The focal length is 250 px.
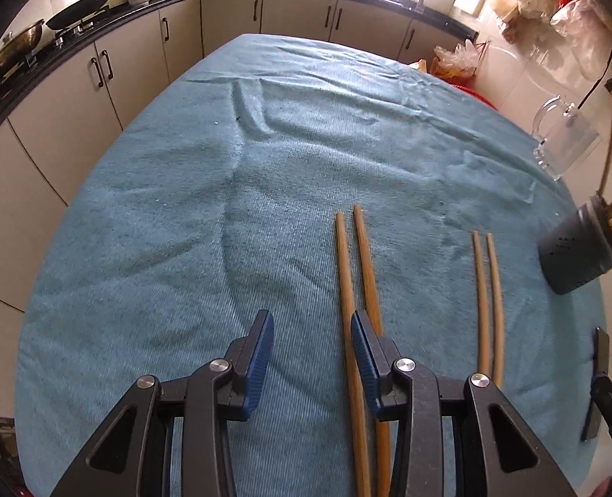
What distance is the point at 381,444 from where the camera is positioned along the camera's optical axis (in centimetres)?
10.2

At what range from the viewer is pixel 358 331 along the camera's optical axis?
10.1cm

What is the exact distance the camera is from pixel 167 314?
0.121 metres

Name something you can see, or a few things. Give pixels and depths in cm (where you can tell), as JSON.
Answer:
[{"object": "holder", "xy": [578, 257]}, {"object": "clear glass mug", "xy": [562, 142]}, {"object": "table", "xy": [150, 225], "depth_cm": 14.3}]

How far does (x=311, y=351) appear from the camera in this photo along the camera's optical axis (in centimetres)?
12.5

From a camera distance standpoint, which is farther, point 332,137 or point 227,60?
point 227,60

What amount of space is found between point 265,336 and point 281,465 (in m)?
0.074

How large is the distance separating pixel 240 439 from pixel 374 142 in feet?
0.798

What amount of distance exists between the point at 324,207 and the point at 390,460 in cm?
16.4

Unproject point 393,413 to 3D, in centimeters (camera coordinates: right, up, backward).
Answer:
(2.7, -5.2, -6.4)

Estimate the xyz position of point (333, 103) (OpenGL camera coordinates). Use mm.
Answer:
(28, 152, -232)

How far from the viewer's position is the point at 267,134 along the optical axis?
0.638 feet

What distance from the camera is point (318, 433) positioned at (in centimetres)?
10.5

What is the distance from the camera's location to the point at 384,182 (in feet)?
0.616

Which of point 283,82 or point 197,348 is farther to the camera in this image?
point 283,82

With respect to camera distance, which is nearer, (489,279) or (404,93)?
(489,279)

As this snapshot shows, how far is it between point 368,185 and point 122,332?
19.4 centimetres

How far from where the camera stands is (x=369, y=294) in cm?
14.1
